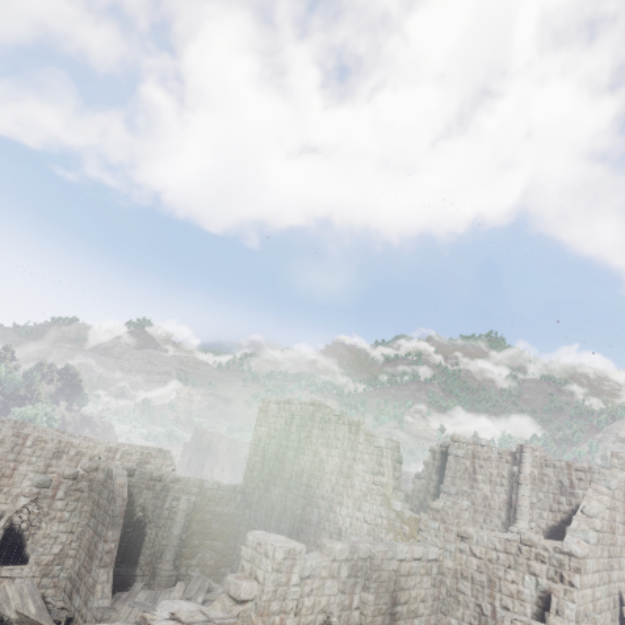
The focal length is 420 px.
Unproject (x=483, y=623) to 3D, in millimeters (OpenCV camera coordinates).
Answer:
(6620, 12131, 15859)

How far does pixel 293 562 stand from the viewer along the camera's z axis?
1164cm

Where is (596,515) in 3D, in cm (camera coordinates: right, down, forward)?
(1153, 839, 1669)

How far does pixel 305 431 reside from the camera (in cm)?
2603

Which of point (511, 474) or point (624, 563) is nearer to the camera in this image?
point (624, 563)

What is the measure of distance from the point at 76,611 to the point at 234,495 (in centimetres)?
1033

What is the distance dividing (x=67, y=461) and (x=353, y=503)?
16323mm

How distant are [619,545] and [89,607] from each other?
75.9 feet

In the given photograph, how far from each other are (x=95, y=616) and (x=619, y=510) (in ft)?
76.1

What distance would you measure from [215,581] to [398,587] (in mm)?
15052

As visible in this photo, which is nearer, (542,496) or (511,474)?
(542,496)

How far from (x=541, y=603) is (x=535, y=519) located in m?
10.3

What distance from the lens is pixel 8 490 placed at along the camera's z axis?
72.7ft

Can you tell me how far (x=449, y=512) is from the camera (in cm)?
1804

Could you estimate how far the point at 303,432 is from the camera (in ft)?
85.5

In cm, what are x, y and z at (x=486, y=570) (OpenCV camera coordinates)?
(697, 1048, 1648)

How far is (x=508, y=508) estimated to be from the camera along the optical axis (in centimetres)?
2516

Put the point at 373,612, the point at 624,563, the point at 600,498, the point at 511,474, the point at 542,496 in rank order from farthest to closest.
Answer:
1. the point at 511,474
2. the point at 542,496
3. the point at 624,563
4. the point at 600,498
5. the point at 373,612

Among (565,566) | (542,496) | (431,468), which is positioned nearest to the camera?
(565,566)

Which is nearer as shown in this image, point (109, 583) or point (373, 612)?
point (373, 612)

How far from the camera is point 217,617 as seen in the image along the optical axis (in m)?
5.69

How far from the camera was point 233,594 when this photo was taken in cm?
1098

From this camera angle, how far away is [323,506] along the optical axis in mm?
23323
